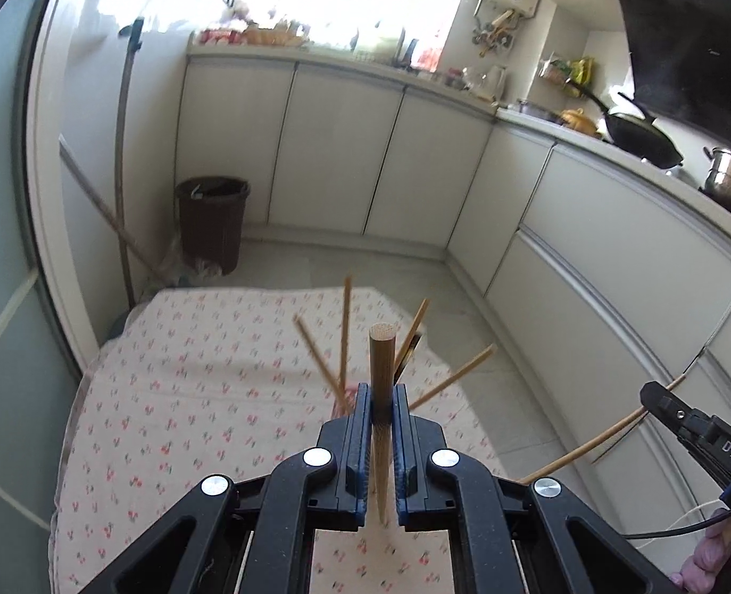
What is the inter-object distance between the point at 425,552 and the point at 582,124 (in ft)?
5.23

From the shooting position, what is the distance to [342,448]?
8.0 centimetres

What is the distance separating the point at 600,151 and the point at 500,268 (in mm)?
570

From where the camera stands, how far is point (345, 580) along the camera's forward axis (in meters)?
0.26

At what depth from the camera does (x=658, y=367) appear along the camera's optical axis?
0.50m

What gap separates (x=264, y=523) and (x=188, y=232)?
1.09 metres

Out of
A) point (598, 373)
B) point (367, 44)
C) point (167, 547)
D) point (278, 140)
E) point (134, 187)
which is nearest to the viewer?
point (167, 547)

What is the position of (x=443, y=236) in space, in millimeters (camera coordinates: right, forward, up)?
(358, 1467, 279)

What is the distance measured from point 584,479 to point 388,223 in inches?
47.60

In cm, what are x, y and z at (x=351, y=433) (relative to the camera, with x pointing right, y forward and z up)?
(-0.4, 8.6, -3.8)

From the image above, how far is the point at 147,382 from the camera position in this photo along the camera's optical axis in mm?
397

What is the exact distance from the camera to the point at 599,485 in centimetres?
59.1

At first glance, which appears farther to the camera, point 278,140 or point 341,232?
point 341,232

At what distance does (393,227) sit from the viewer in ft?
4.58

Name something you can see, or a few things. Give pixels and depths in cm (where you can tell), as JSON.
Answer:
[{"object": "holder", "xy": [349, 398]}, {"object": "tablecloth", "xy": [171, 393], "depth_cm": 39.7}]

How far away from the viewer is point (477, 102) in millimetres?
1080

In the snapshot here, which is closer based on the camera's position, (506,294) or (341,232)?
(506,294)

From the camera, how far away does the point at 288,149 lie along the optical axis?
1101 millimetres
